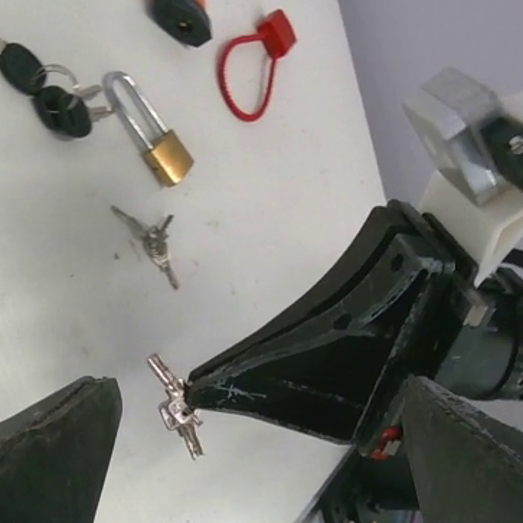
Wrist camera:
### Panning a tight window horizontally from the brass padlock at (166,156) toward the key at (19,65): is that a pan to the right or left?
left

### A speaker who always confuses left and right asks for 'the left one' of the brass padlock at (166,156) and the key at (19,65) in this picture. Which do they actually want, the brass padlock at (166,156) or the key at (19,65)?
the brass padlock

